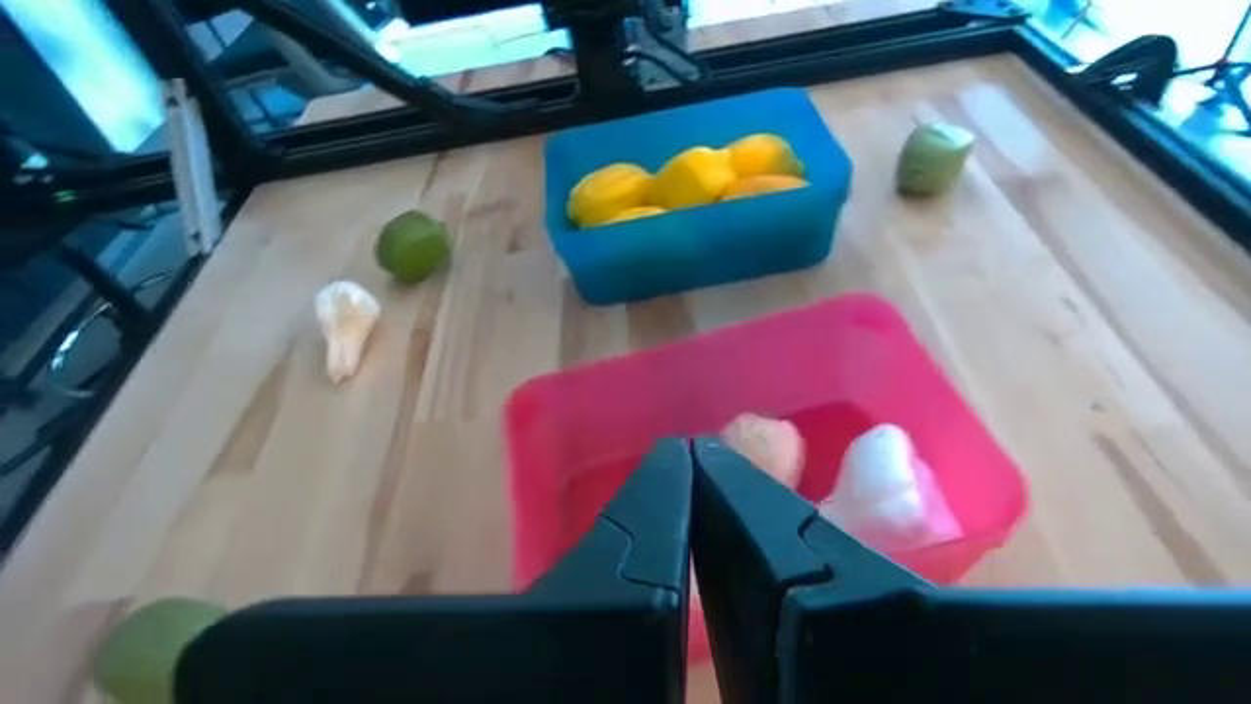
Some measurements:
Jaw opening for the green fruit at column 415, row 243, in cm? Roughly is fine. 5
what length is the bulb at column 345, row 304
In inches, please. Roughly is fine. 2
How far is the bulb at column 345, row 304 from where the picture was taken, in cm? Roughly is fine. 41
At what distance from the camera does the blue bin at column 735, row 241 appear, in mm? 386
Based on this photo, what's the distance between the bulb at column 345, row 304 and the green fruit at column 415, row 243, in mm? 68
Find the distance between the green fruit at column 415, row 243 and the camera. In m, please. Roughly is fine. 0.45
